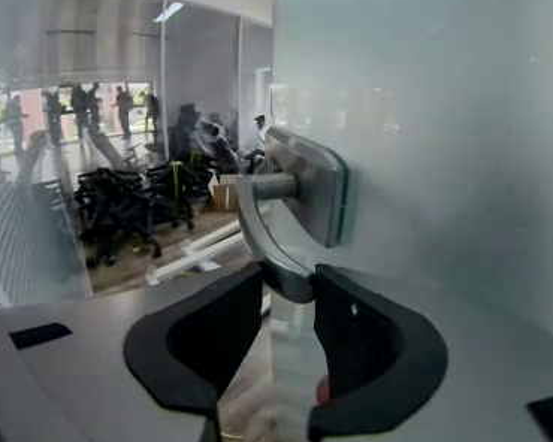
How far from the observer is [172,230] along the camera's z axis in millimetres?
1754

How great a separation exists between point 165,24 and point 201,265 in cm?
249.1

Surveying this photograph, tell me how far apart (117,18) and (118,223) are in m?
2.017

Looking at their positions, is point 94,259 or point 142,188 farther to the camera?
point 142,188

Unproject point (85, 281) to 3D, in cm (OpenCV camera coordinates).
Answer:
(-116.6, 44.6, 121.2)

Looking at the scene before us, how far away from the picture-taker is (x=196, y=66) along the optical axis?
2.191 meters

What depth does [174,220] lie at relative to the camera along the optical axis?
179.1 centimetres

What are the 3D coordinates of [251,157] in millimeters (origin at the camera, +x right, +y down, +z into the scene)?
(-289, -722, 2516)

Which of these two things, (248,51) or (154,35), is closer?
(154,35)

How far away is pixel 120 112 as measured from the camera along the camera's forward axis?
190.5 centimetres

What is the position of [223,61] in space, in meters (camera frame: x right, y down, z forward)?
(-0.717, -2.008, 2.374)

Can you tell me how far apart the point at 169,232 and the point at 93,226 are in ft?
2.111

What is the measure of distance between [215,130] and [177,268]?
1429 mm

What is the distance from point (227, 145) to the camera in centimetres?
223.4

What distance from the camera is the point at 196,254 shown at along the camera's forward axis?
143.8 cm

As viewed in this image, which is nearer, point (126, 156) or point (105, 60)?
point (105, 60)

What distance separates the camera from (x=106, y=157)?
2.018 metres

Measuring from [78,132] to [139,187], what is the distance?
913 millimetres

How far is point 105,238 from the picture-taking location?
148.5 centimetres

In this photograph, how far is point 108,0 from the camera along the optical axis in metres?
1.202

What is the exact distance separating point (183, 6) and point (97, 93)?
54.38 inches
